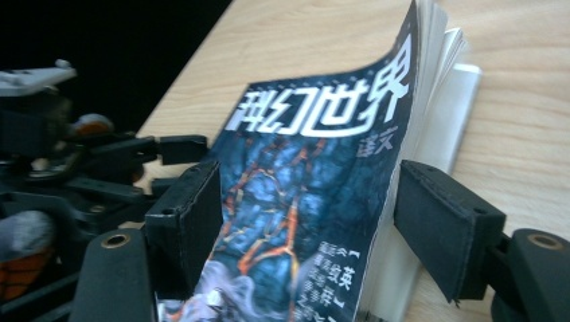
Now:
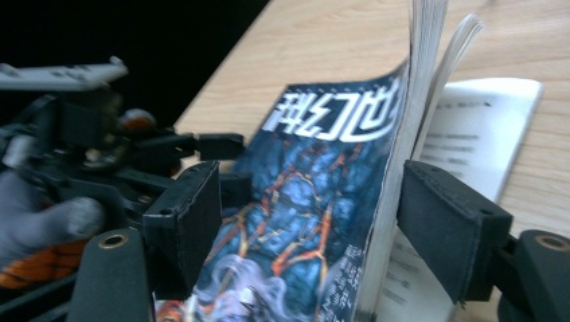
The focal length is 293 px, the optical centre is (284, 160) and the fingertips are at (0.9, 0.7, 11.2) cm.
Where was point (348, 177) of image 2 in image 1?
[313, 173]
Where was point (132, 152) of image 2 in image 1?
[86, 159]
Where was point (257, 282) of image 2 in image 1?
[224, 283]
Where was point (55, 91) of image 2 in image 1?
out of view
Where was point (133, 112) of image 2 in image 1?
[88, 116]
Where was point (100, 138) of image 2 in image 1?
[48, 147]
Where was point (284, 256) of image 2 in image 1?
[250, 254]
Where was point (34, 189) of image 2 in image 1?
out of view
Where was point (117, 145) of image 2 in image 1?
[69, 153]
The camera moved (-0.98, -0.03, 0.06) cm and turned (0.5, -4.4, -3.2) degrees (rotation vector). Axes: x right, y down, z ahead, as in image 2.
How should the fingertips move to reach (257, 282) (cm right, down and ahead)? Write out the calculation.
In image 1: (224, 283)
Lens distortion: small
Without the rotation = (224, 283) rotated by (-0.5, 4.4, 3.2) degrees = (240, 281)
Parallax in x = 240 - 257 = -17 px
Pixels from centre = 240 - 284 = -44 px
Depth = (focal length × move right - pixels from centre × move ahead) / parallax = (293 × (-0.98) - (-44) × 0.06) / (-17) = (-287.14 - (-2.64)) / (-17) = -284.5 / (-17) = 16.7 cm
Right of the camera = (x - centre x) × depth / focal length = (257 - 284) × 16.7 / 293 = -1.5 cm
Down from the camera = (y - centre y) × depth / focal length = (282 - 160) × 16.7 / 293 = 7.0 cm
From the fingertips = (right, down, depth) - fingertips = (-1.5, 7.0, 16.7) - (0.9, 0.7, 11.2) = (-2.4, 6.3, 5.5) cm
If I closed now, would that point be between the fingertips? no
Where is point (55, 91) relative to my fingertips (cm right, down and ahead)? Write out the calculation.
In image 1: out of view, so can't triangulate
Estimated depth ≈ 16.9 cm
Right of the camera = (x - centre x) × depth / focal length = (55 - 284) × 16.9 / 293 = -13.2 cm
Down from the camera = (y - centre y) × depth / focal length = (91 - 160) × 16.9 / 293 = -4.0 cm
From the fingertips = (right, down, depth) - fingertips = (-13.2, -4.0, 16.9) - (0.9, 0.7, 11.2) = (-14.1, -4.7, 5.7) cm
If I closed now, would that point be between the fingertips? no
